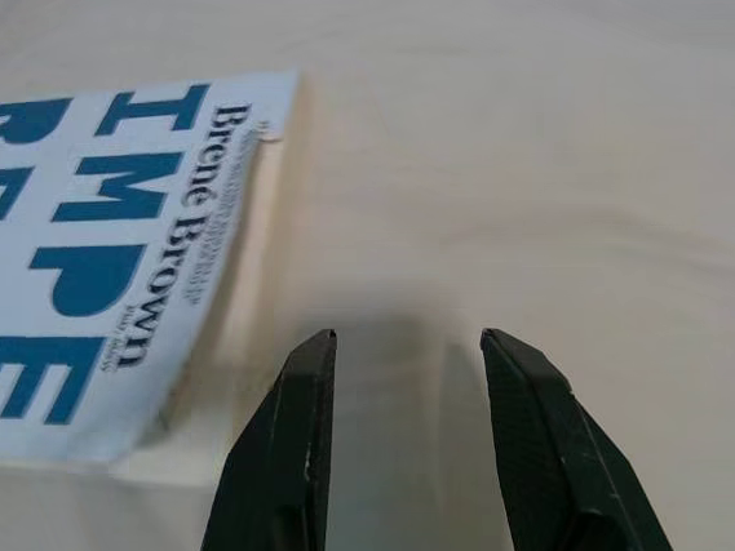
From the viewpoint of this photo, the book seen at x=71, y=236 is 154 mm away.
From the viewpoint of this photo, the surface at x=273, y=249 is 145 mm away.
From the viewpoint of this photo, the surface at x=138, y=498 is 112 mm away.
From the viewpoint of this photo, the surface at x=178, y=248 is 145 mm away.
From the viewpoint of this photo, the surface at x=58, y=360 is 129 mm away.
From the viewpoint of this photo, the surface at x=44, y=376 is 127 mm away.
